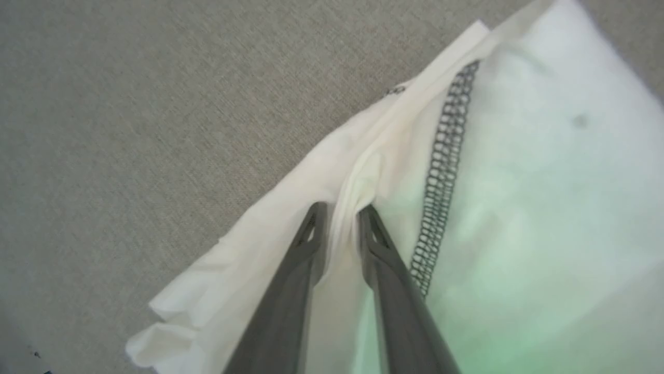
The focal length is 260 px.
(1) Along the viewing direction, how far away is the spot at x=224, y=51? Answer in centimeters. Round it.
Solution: 11
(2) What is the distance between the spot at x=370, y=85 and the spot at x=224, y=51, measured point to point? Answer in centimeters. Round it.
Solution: 7
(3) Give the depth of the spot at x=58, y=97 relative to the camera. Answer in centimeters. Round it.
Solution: 12
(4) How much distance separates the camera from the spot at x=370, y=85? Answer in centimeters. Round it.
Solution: 11
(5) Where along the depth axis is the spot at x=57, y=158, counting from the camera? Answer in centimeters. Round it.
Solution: 12
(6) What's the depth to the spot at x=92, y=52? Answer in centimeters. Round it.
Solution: 12
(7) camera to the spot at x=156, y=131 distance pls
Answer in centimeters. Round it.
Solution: 11
